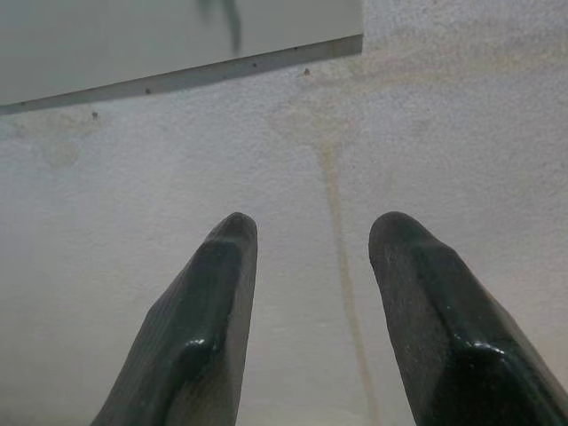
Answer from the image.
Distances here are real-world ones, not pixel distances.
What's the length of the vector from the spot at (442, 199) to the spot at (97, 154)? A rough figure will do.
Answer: 26 centimeters
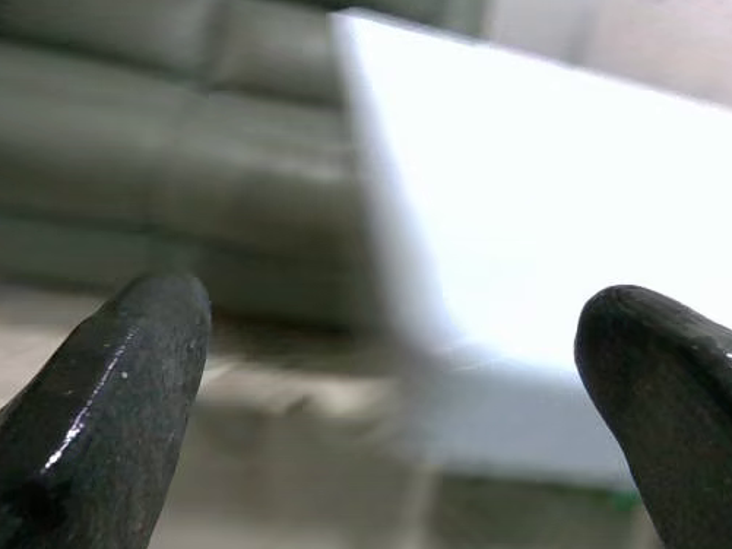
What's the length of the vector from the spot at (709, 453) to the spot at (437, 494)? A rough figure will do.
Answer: 93 centimeters
